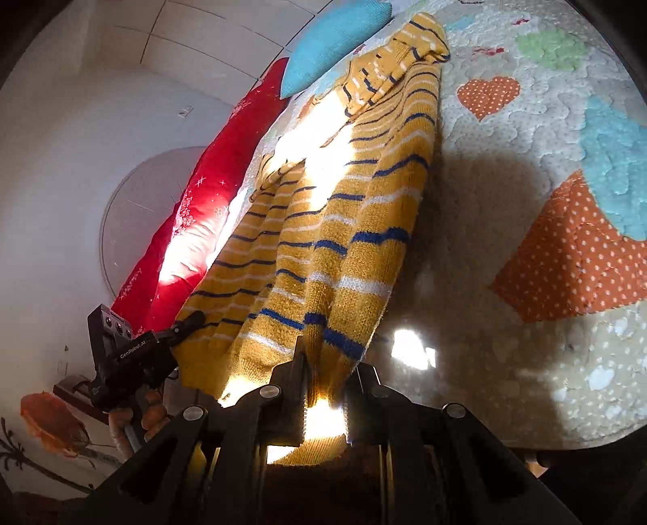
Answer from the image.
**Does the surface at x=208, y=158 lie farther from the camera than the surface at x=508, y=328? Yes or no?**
yes

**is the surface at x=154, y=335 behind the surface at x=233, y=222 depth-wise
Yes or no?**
no

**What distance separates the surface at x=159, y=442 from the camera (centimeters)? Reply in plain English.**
It's about 5.0 centimeters away.

